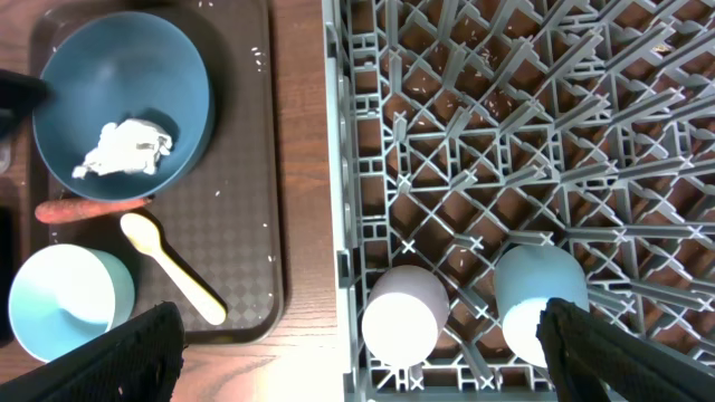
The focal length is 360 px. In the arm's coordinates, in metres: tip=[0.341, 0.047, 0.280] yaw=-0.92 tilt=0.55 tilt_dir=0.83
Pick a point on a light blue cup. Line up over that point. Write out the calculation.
Light blue cup: pixel (73, 285)
Going straight down, the gripper lands at: (386, 264)
Offset right in the picture ≈ -0.352 m
Offset up in the picture ≈ -0.028 m
Picture right, in the arm's axes = (cos(yaw), sin(yaw)) = (cos(-0.92), sin(-0.92)) = (0.606, -0.796)
Picture up, in the arm's axes = (-sin(yaw), cos(yaw)) = (0.796, 0.606)
Move = offset right * picture right + offset up * picture up = -0.352 * (0.606, -0.796) + (-0.028) * (0.796, 0.606) = (-0.236, 0.263) m
Goal = tip + move = (0.341, 0.047) + (-0.236, 0.263) = (0.105, 0.310) m
Distance to move = sqrt((-0.236)^2 + 0.263^2) = 0.353 m
Lined up to begin with (within 0.02 m)? 0.353 >= 0.02, so no
